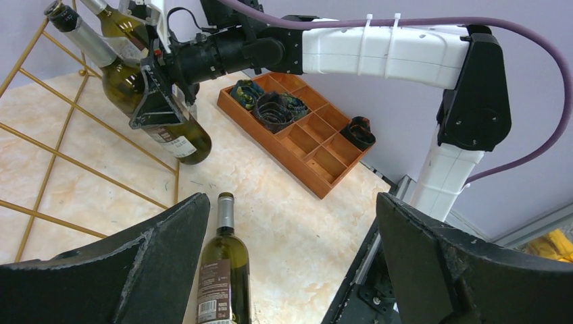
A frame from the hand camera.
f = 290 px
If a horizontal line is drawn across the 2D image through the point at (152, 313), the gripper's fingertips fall above it.
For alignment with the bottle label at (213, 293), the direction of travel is left.
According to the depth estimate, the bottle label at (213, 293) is 39 centimeters from the camera.
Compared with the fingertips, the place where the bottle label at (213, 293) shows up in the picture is lower.
